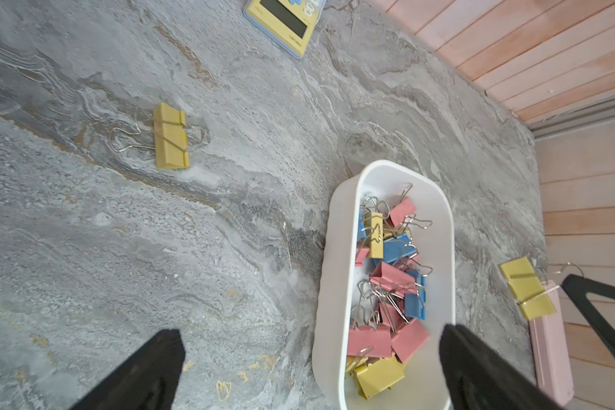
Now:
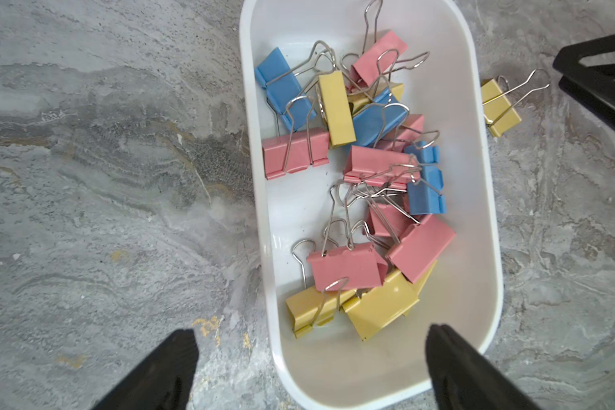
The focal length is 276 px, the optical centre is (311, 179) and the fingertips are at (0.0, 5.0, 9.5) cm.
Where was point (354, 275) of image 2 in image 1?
[373, 347]
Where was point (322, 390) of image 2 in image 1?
out of view
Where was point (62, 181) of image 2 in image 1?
[216, 233]
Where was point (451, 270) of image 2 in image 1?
[421, 361]
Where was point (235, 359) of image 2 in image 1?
[278, 394]
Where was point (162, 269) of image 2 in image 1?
[253, 311]
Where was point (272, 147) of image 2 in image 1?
[355, 251]
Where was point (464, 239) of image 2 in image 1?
[433, 341]
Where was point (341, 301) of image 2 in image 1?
[356, 365]
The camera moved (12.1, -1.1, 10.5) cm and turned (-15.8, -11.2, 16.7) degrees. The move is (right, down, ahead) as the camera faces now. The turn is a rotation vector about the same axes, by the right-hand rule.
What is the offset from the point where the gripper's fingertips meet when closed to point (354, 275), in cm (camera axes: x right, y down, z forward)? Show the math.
In image 1: (373, 347)
Lens distortion: small
Corrected for the turn = (373, 347) rotated by (15.8, 11.2, -16.7) degrees = (457, 234)
Shift in x = 457 - 354 = 103 px
Pixels from centre = 457 - 311 = 146 px
Depth = (focal length * move right - pixels from centre * move ahead) / shift = (276 * 12.1 - 146 * 10.5) / 103 = (3339.6 - 1533) / 103 = 1806.6 / 103 = 17.5 cm
Right of the camera ~ 2.8 cm
Down from the camera ~ 5.7 cm
From the fingertips = (right, down, depth) - fingertips = (2.8, 5.7, 17.5) - (0.0, 5.0, 9.5) = (2.8, 0.7, 8.0) cm
Between the fingers? no
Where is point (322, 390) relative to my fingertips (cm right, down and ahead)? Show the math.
In image 1: out of view, so can't triangulate
Depth by eye ~ 15.9 cm
Right of the camera ~ 0.7 cm
Down from the camera ~ 11.3 cm
From the fingertips = (right, down, depth) - fingertips = (0.7, 11.3, 15.9) - (0.0, 5.0, 9.5) = (0.7, 6.3, 6.4) cm
Between the fingers? no
